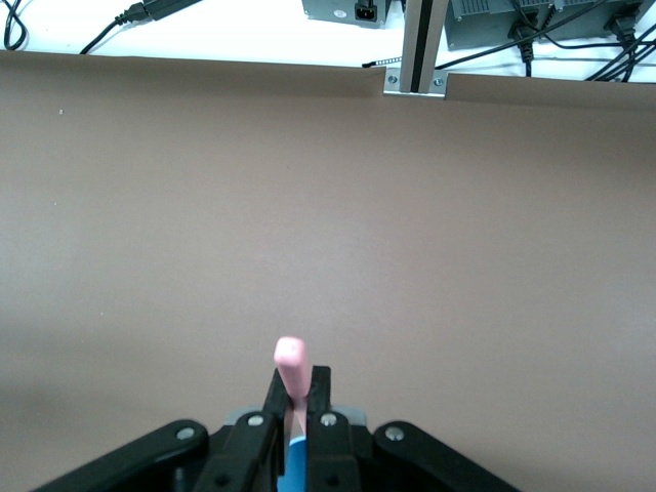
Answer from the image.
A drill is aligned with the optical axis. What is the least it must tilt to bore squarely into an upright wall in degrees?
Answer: 74
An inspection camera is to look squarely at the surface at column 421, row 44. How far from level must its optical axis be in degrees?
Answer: 2
